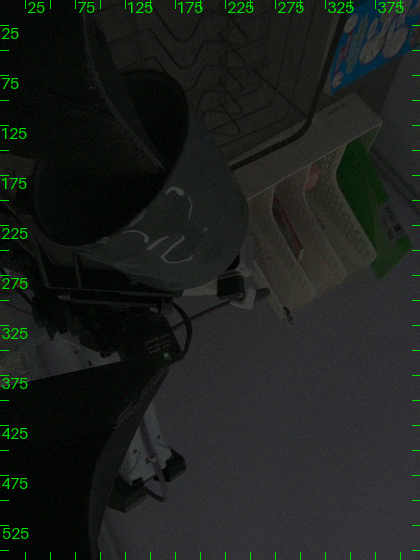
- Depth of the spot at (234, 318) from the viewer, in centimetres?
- approx. 82.7 cm
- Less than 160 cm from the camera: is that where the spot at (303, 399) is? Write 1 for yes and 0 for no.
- 1
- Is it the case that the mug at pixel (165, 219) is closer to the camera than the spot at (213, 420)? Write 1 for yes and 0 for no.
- 1
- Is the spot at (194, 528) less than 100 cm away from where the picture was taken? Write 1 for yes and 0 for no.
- 1
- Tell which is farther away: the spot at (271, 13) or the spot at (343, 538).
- the spot at (343, 538)
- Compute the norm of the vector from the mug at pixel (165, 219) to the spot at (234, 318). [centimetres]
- approx. 69.7 cm
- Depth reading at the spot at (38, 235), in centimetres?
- approx. 20.5 cm
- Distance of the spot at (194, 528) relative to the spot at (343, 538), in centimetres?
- approx. 29.8 cm
